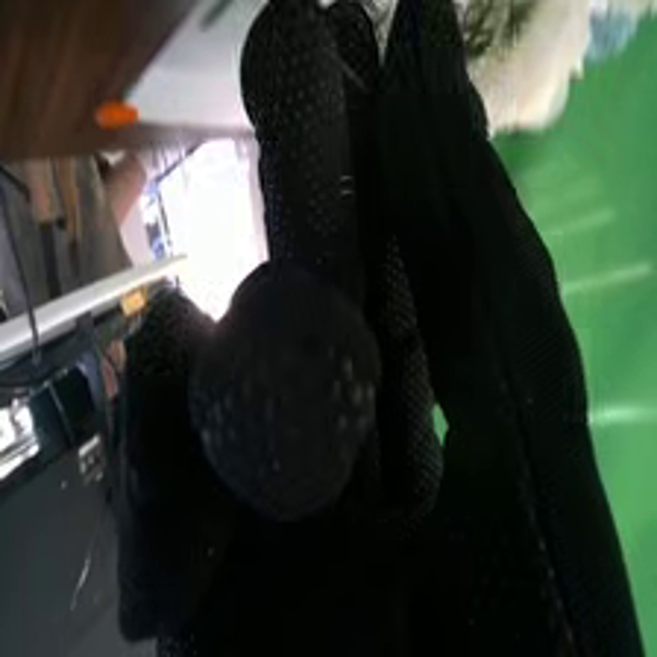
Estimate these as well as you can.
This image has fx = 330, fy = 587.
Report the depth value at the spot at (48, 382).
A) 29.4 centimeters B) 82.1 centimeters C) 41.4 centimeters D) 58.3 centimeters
C) 41.4 centimeters
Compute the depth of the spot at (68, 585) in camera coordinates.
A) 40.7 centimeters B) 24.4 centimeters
A) 40.7 centimeters
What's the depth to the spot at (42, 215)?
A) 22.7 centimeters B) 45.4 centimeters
B) 45.4 centimeters
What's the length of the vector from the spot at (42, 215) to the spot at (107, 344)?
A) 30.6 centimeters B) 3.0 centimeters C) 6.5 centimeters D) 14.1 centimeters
D) 14.1 centimeters
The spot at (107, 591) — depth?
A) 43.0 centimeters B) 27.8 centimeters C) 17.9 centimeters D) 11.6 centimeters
A) 43.0 centimeters
